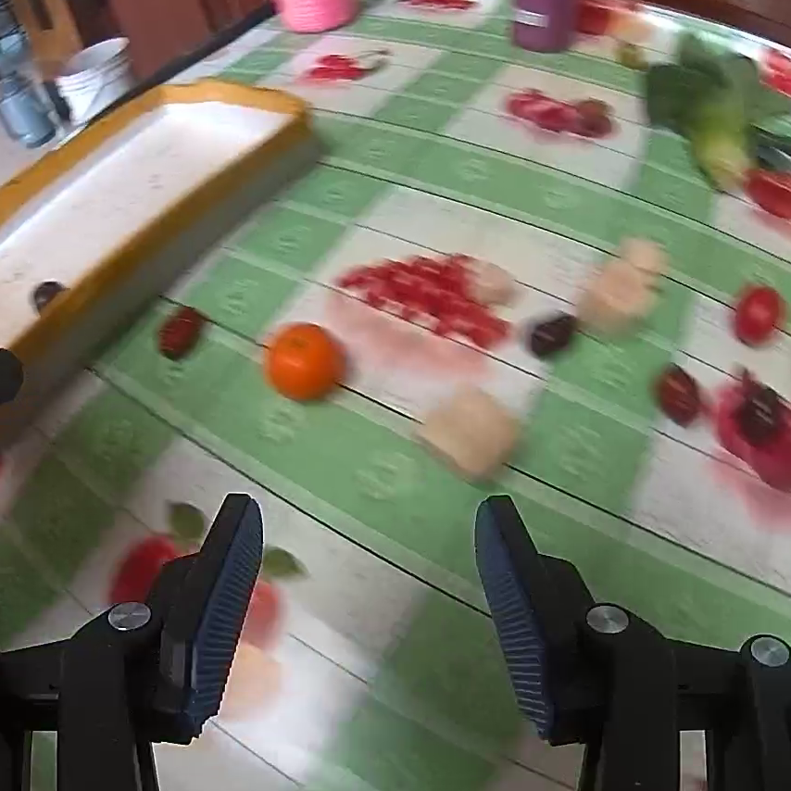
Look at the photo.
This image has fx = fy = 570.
What does the small orange located at (302, 359) measure across?
35 mm
